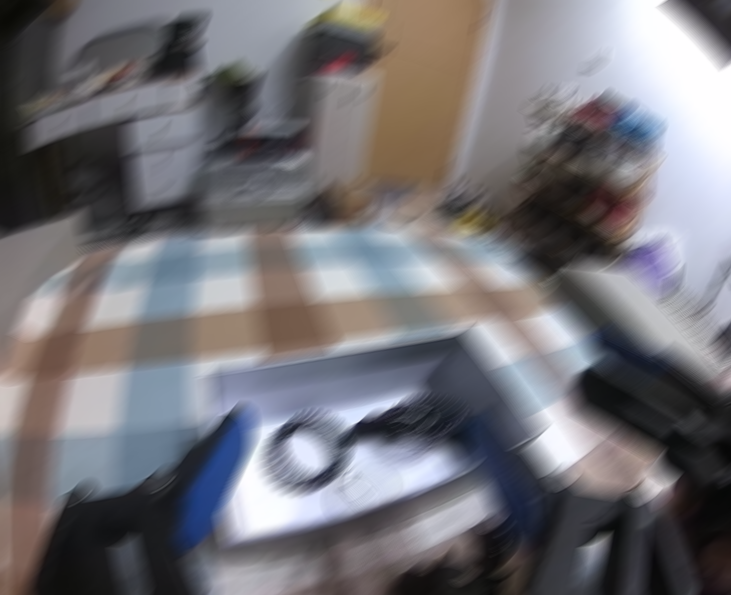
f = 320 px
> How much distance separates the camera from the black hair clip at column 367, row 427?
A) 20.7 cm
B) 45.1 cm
A
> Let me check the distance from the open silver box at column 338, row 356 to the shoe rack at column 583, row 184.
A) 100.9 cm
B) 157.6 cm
B
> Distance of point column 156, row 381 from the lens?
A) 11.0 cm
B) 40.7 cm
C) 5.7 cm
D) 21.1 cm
D
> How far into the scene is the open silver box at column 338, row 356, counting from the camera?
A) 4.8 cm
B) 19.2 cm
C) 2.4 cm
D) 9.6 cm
B
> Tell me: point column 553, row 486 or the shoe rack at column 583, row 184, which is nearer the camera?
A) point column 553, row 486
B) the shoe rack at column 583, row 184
A
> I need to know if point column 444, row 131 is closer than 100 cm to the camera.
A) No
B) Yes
A
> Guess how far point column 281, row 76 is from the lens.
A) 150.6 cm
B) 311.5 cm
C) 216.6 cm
A
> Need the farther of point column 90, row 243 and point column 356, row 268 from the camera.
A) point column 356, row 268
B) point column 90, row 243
B
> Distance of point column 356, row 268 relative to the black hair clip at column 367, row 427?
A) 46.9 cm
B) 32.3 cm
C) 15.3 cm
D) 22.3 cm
D
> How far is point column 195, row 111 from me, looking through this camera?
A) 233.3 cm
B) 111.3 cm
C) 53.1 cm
B
